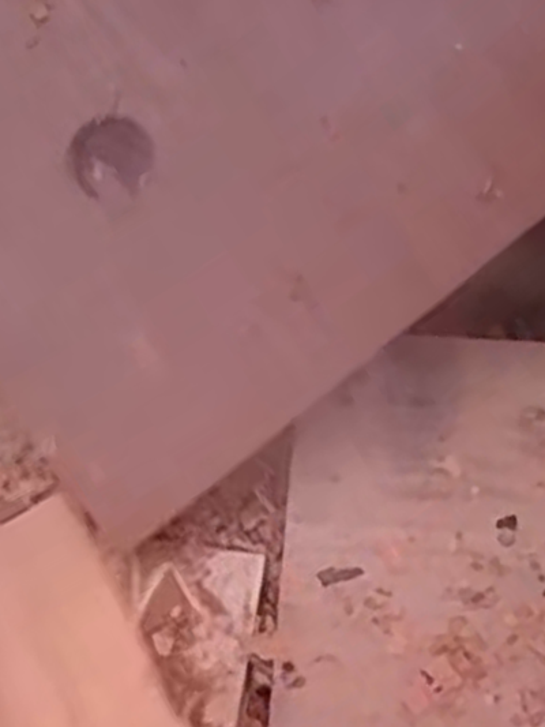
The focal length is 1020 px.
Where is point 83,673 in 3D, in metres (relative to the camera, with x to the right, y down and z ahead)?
(-0.067, 0.110, 0.375)

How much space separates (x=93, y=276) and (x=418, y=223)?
0.532ft

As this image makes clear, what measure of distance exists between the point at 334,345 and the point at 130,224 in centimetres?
11.7

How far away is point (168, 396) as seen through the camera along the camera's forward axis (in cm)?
50.3

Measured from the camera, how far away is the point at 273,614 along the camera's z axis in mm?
495

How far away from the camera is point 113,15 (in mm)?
494

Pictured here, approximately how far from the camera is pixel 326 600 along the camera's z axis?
1.611 ft

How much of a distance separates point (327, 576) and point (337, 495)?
0.136 feet

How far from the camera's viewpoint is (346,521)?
51.1 centimetres

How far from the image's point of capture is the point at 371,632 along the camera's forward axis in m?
0.483

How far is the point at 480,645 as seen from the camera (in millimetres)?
476

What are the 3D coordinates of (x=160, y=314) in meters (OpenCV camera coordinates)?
(-0.055, -0.024, 0.503)

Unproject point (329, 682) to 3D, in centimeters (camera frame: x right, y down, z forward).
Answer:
(2.6, 14.4, 47.3)

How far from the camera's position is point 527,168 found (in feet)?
1.564

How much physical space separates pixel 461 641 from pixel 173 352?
19.2 centimetres

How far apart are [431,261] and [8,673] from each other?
0.841 feet

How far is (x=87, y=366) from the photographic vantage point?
0.509 metres

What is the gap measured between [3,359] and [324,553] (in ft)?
0.608
